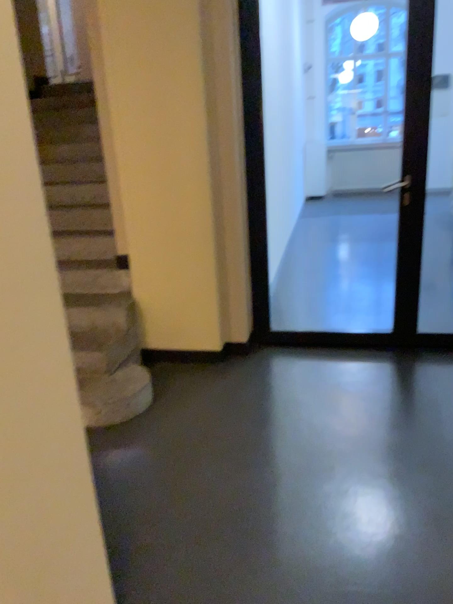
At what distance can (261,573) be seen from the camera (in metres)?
1.72

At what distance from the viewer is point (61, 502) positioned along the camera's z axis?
43.8 inches

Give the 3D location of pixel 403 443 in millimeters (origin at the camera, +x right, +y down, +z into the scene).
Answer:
(832, 693, 2367)

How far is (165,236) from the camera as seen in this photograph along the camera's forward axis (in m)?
3.04

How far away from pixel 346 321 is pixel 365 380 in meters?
0.70

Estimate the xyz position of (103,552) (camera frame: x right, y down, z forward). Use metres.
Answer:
(-0.42, 0.88, 1.73)

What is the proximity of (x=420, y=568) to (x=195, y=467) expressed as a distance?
3.25 ft

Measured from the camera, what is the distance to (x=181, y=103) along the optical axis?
279cm

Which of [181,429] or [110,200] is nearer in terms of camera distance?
[181,429]

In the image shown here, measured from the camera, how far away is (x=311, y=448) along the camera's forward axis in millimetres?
2373

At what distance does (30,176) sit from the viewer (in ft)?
3.11

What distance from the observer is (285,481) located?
2.16 metres

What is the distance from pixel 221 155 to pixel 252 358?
131 cm

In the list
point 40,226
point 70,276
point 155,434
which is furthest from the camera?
point 70,276

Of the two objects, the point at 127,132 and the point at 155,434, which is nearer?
the point at 155,434

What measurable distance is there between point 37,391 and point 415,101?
2.67m

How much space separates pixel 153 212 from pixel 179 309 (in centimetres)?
63

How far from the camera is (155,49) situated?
2.73 meters

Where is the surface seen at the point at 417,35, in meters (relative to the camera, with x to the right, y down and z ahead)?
(1.05, -1.42, 2.76)

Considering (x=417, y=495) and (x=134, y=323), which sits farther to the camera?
(x=134, y=323)

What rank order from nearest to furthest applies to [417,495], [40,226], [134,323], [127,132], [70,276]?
[40,226] → [417,495] → [127,132] → [134,323] → [70,276]

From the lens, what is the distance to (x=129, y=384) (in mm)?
2760

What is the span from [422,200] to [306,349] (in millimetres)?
1189
